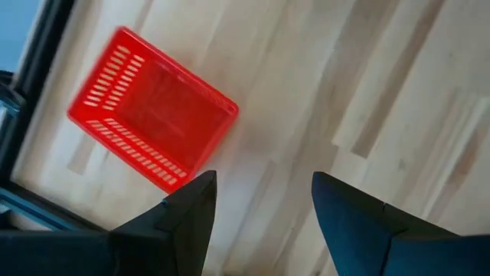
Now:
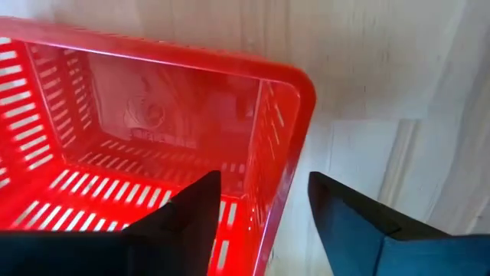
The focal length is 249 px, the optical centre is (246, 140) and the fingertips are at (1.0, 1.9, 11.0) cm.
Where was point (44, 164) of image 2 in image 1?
[108, 109]
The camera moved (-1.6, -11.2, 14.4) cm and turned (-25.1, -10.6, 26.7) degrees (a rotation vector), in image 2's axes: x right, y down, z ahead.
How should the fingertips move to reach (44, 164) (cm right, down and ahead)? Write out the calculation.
In image 1: (108, 109)
Lens distortion: small
Without the rotation = (108, 109) rotated by (25.1, 10.6, -26.7) degrees = (128, 57)
Disparity in y = 57 - 164 = -107 px
Pixels from centre = 57 - 140 = -83 px
Depth = (focal length * move down - pixels from centre * move ahead) / disparity = (249 * (-11.2) - (-83) * 14.4) / (-107) = (-2788.8 - (-1195.2)) / (-107) = -1593.6 / (-107) = 14.9 cm
Right of the camera: about -12.3 cm
Down from the camera: about 1.5 cm
From the fingertips = (right, down, depth) - fingertips = (-12.3, 1.5, 14.9) - (1.0, 1.9, 11.0) = (-13.3, -0.4, 3.9) cm
Between the fingers? no
